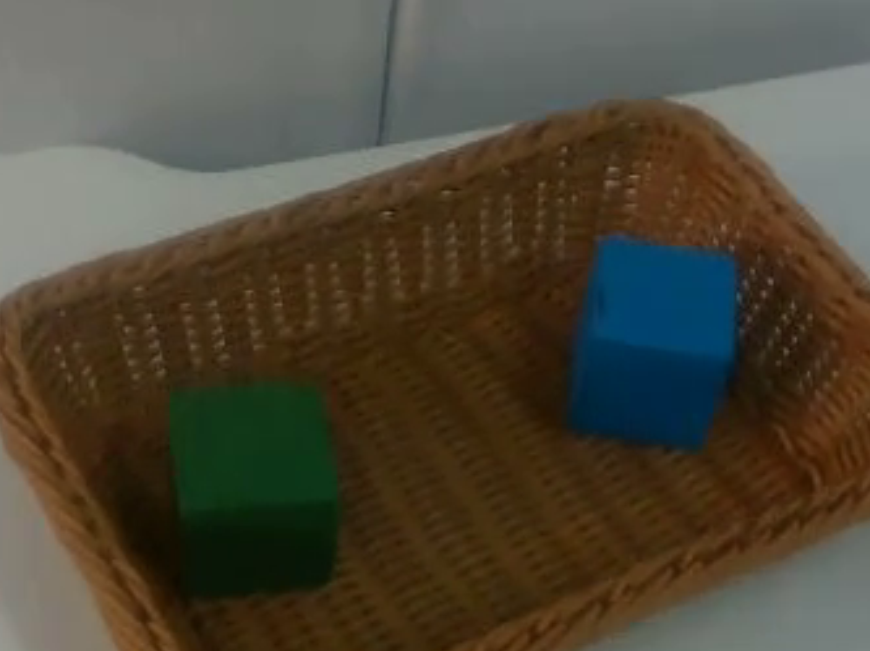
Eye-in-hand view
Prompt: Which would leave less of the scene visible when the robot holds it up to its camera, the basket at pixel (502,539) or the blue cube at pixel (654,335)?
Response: the basket

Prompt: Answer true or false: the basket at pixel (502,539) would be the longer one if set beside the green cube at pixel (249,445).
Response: true

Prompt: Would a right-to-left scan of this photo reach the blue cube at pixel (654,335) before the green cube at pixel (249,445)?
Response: yes

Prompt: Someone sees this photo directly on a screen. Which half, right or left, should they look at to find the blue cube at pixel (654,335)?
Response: right

